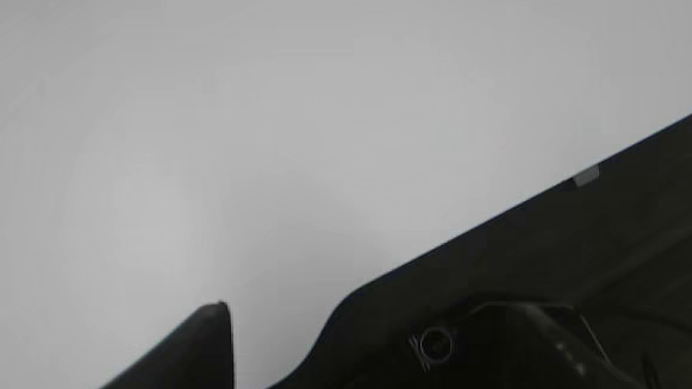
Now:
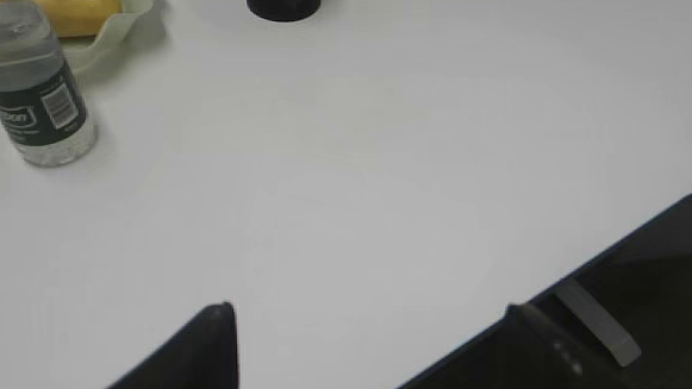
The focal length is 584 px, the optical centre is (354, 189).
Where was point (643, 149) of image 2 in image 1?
[685, 43]
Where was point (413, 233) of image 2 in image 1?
[412, 119]
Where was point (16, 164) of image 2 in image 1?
out of view
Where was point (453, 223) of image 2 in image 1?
[457, 111]
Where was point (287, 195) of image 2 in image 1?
[274, 51]
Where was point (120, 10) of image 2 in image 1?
out of view
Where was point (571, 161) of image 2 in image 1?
[602, 47]
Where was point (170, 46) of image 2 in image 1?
out of view
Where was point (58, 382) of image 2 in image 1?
[13, 248]
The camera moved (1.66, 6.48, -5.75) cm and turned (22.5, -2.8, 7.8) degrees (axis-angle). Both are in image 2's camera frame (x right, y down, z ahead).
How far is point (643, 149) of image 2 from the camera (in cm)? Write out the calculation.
In image 1: (685, 43)
Lens distortion: small
Corrected for the turn = (685, 43) rotated by (-22.5, 2.8, -7.8) degrees = (704, 229)
Disparity in y = 229 - 149 = 80 px
Pixels from centre = 229 - 189 = 40 px
Depth = (focal length * move down - pixels from centre * move ahead) / disparity = (584 * 6.48 - 40 * (-5.75)) / 80 = (3784.32 - (-230)) / 80 = 4014.32 / 80 = 50.2 cm
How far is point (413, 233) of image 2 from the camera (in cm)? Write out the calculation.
In image 1: (412, 119)
Lens distortion: small
Corrected for the turn = (412, 119) rotated by (-22.5, 2.8, -7.8) degrees = (449, 343)
Disparity in y = 343 - 233 = 110 px
Pixels from centre = 343 - 189 = 154 px
Depth = (focal length * move down - pixels from centre * move ahead) / disparity = (584 * 6.48 - 154 * (-5.75)) / 110 = (3784.32 - (-885.5)) / 110 = 4669.82 / 110 = 42.5 cm
